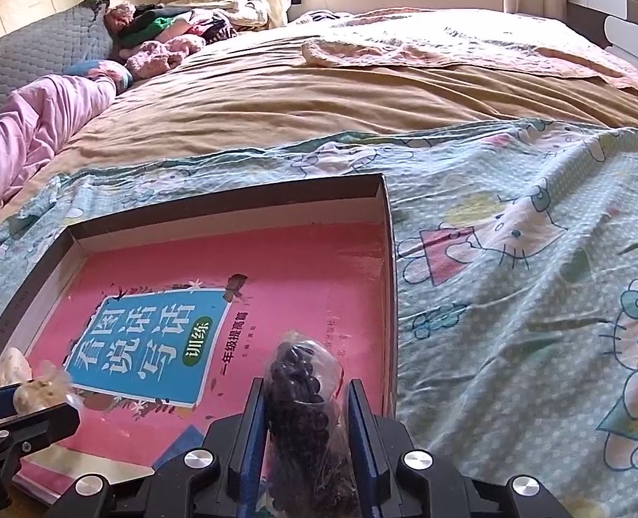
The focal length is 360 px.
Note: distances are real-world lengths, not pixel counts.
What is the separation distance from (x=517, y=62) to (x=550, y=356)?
60.6 cm

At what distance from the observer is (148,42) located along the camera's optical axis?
4.438ft

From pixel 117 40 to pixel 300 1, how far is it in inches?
51.73

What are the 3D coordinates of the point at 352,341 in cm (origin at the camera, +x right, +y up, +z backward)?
(1.8, -4.3, -18.5)

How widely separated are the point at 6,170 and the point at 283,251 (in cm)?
80.0

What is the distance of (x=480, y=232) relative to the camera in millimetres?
219

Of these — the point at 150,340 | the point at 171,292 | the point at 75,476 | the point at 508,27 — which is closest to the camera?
the point at 75,476

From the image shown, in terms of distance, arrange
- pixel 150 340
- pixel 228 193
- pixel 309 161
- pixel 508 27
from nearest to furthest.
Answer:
pixel 150 340 < pixel 228 193 < pixel 309 161 < pixel 508 27

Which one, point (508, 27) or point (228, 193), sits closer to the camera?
point (228, 193)

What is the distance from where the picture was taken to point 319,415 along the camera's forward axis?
0.339 feet

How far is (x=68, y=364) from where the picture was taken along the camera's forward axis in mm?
206

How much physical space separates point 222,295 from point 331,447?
14.6cm

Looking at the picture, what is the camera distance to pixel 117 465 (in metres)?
0.147

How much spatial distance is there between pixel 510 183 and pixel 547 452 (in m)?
0.202

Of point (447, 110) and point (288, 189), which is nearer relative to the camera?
point (288, 189)

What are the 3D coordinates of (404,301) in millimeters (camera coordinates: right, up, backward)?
(48, -23, -197)

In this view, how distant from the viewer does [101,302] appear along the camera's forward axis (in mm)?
252

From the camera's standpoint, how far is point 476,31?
29.78 inches

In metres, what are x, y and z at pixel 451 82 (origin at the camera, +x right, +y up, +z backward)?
(0.188, 0.255, -0.450)

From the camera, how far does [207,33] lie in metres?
1.603

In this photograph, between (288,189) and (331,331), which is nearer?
(331,331)

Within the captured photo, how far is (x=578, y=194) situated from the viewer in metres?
0.224

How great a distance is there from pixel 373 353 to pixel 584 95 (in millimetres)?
519
